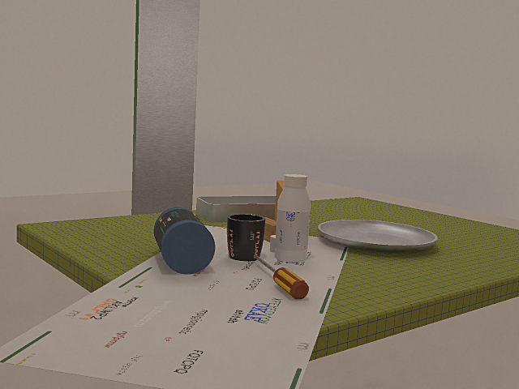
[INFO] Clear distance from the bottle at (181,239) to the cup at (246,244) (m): 0.03
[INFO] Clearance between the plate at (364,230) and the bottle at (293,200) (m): 0.07
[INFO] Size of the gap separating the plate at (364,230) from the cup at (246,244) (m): 0.12
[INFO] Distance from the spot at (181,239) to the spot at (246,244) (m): 0.11
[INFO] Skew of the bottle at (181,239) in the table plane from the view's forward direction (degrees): 16
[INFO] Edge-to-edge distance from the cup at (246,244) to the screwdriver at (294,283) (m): 0.02
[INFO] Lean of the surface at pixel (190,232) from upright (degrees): 0
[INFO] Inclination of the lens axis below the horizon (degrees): 9
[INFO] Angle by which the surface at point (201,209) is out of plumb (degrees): 0
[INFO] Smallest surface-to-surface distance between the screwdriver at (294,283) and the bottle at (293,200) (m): 0.04
